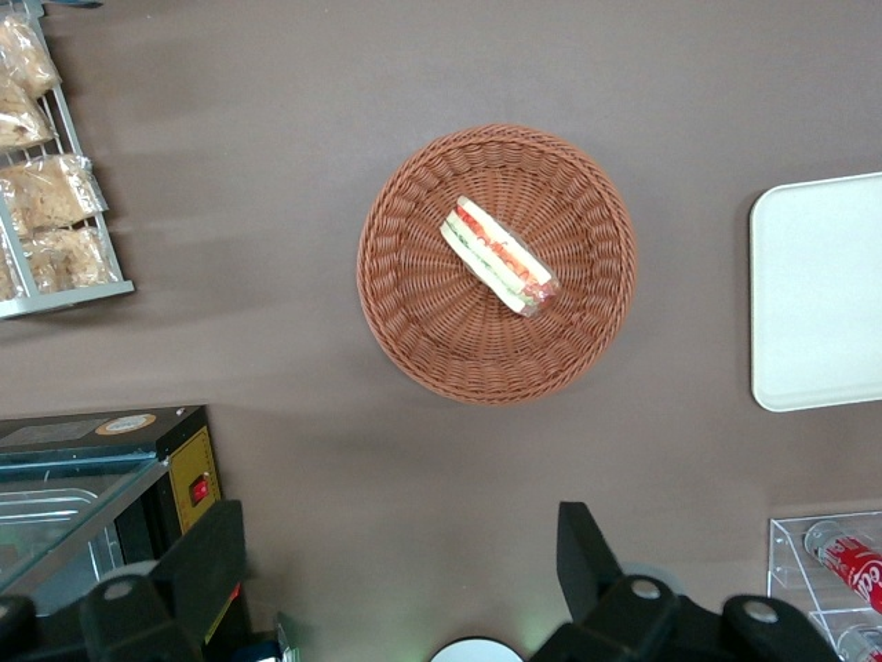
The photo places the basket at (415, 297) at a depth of 0.61 m.
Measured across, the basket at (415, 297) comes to 0.29 m.
